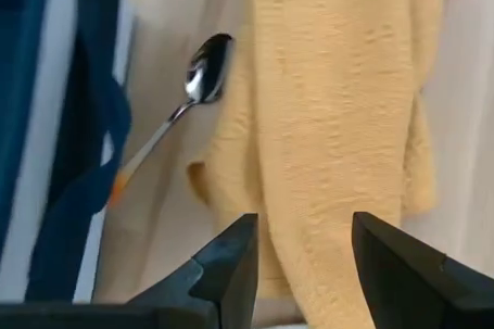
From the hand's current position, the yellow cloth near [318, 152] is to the right.
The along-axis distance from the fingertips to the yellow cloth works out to 3.8 inches.
